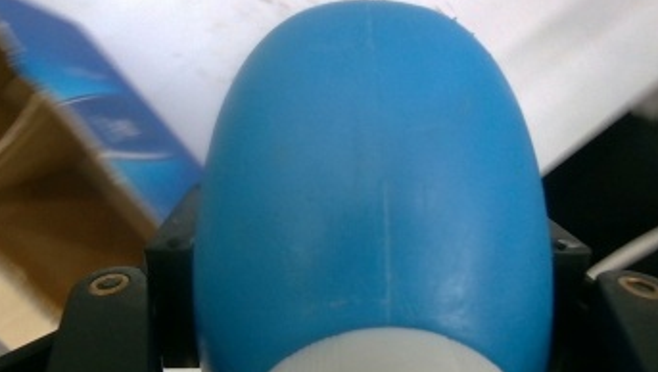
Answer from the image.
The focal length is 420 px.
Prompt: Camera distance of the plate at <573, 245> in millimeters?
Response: plate not visible

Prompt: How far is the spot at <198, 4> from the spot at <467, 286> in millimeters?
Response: 381 millimetres

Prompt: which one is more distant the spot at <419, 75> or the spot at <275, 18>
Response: the spot at <275, 18>

